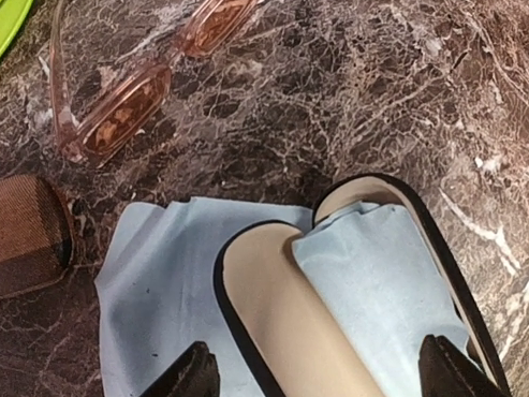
The cloth located at x=365, y=259 lies at roughly 170 mm from the camera.
Measured left/right from the fingertips, the cloth located at x=365, y=259 sits 22 mm right.
